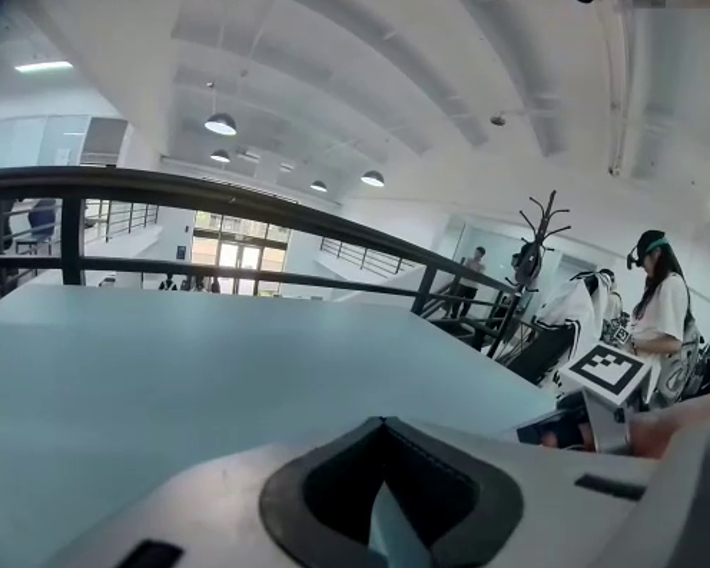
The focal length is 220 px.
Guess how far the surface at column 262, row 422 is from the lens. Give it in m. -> Roughly 0.203 metres from the viewpoint.
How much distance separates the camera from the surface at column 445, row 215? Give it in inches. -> Roughly 171.6 inches.
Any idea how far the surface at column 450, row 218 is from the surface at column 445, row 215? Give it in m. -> Around 0.173 metres, point to point.
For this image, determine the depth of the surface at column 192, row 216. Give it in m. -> About 5.202 metres.
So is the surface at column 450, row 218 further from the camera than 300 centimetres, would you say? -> yes
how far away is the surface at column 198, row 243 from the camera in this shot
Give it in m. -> Approximately 5.534 metres.
